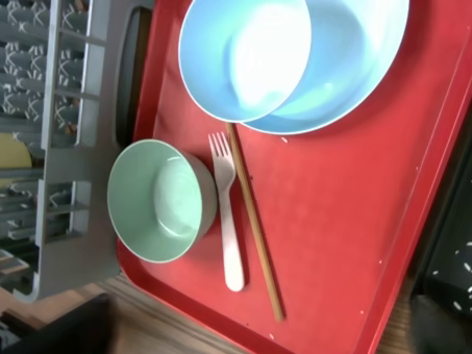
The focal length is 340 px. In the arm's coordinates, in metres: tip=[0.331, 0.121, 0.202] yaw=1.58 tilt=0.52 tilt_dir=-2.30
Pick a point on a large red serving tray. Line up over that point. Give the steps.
Large red serving tray: at (345, 181)
Spot straight below the gripper: (360, 208)
Error right in the picture ≈ -0.013 m
Error up in the picture ≈ 0.023 m
Picture right, in the arm's axes = (cos(yaw), sin(yaw)) = (cos(1.58), sin(1.58)) = (-0.009, 1.000)
Picture up, in the arm's axes = (-sin(yaw), cos(yaw)) = (-1.000, -0.009)
Move = error right × picture right + error up × picture up = -0.013 × (-0.009, 1.000) + 0.023 × (-1.000, -0.009) = (-0.023, -0.013) m
Target = tip + move = (0.331, 0.121) + (-0.023, -0.013) = (0.308, 0.108) m
Length of the move = √((-0.023)² + (-0.013)²) = 0.026 m
Already lined up (within 0.02 m)? 0.026 ≥ 0.02, so no
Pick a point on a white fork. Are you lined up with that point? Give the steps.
White fork: at (222, 157)
Spot straight below the gripper: (360, 208)
Error right in the picture ≈ -0.134 m
Error up in the picture ≈ 0.042 m
Picture right, in the arm's axes = (cos(yaw), sin(yaw)) = (cos(1.58), sin(1.58)) = (-0.009, 1.000)
Picture up, in the arm's axes = (-sin(yaw), cos(yaw)) = (-1.000, -0.009)
Move = error right × picture right + error up × picture up = -0.134 × (-0.009, 1.000) + 0.042 × (-1.000, -0.009) = (-0.041, -0.134) m
Target = tip + move = (0.331, 0.121) + (-0.041, -0.134) = (0.290, -0.013) m
Length of the move = √((-0.041)² + (-0.134)²) = 0.140 m
Lined up (within 0.02 m)? 0.140 ≥ 0.02, so no
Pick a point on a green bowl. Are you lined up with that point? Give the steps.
Green bowl: at (163, 194)
Spot straight below the gripper: (360, 208)
Error right in the picture ≈ -0.212 m
Error up in the picture ≈ 0.002 m
Picture right, in the arm's axes = (cos(yaw), sin(yaw)) = (cos(1.58), sin(1.58)) = (-0.009, 1.000)
Picture up, in the arm's axes = (-sin(yaw), cos(yaw)) = (-1.000, -0.009)
Move = error right × picture right + error up × picture up = -0.212 × (-0.009, 1.000) + 0.002 × (-1.000, -0.009) = (0.000, -0.212) m
Target = tip + move = (0.331, 0.121) + (0.000, -0.212) = (0.331, -0.091) m
Length of the move = √(0.000² + (-0.212)²) = 0.212 m
Lined up (within 0.02 m)? 0.212 ≥ 0.02, so no
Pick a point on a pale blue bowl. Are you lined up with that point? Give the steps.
Pale blue bowl: at (246, 36)
Spot straight below the gripper: (360, 208)
Error right in the picture ≈ -0.107 m
Error up in the picture ≈ 0.155 m
Picture right, in the arm's axes = (cos(yaw), sin(yaw)) = (cos(1.58), sin(1.58)) = (-0.009, 1.000)
Picture up, in the arm's axes = (-sin(yaw), cos(yaw)) = (-1.000, -0.009)
Move = error right × picture right + error up × picture up = -0.107 × (-0.009, 1.000) + 0.155 × (-1.000, -0.009) = (-0.154, -0.108) m
Target = tip + move = (0.331, 0.121) + (-0.154, -0.108) = (0.177, 0.013) m
Length of the move = √((-0.154)² + (-0.108)²) = 0.188 m
Lined up (within 0.02 m)? 0.188 ≥ 0.02, so no
